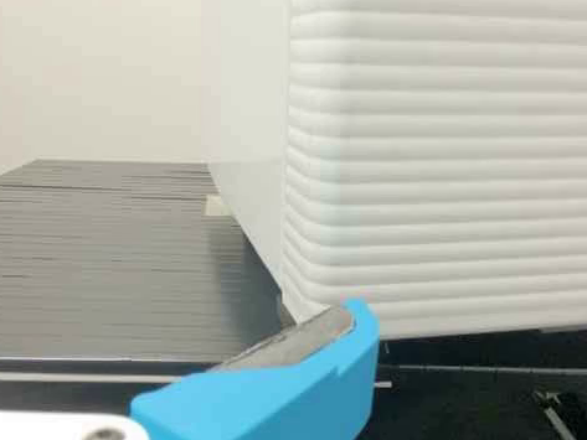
Pixel (524, 129) — depth in centimeters? Format: JSON
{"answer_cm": 18.6}

Depth reading at pixel (544, 181) in centimeters? Format: JSON
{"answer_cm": 19.2}

How far is pixel (573, 124) located from pixel (506, 228) in centimeters? Format: JSON
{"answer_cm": 3.9}

What distance is pixel (508, 15) from the camera at in centimeters? Format: JSON
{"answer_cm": 17.6}

Depth of pixel (585, 138) from the viewer in centimeters? Format: JSON
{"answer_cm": 18.9}

At what distance from the camera does pixel (506, 181) appear in centimeters? Format: JSON
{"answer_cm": 19.1}

